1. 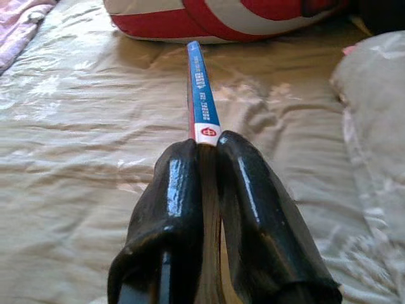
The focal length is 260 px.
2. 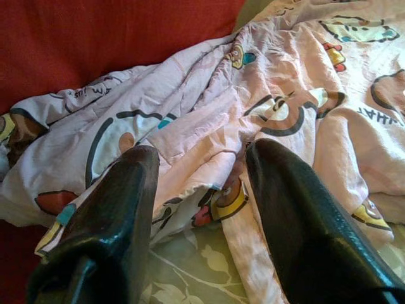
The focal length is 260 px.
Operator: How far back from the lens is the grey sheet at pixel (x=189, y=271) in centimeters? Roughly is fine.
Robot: 33 centimeters
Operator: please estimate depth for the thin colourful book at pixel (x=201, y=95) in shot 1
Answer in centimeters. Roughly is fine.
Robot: 12 centimeters
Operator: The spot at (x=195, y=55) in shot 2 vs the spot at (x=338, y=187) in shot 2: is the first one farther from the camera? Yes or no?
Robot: yes
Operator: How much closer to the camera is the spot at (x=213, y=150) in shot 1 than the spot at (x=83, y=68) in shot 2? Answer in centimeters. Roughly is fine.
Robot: 36 centimeters
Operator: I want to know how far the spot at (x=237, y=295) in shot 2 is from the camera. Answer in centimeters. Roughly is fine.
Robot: 31 centimeters
